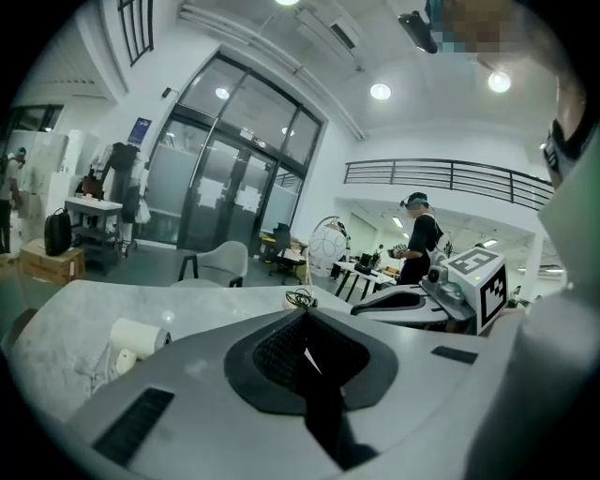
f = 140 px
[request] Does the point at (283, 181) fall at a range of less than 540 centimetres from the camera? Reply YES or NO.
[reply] YES
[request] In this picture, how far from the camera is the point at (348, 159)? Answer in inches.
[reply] 169.1
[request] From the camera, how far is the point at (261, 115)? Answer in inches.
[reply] 102.6
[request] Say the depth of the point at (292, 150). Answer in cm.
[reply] 337.2
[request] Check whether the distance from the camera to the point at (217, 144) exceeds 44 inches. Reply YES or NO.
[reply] YES
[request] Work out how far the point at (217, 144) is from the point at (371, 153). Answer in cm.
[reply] 414.5
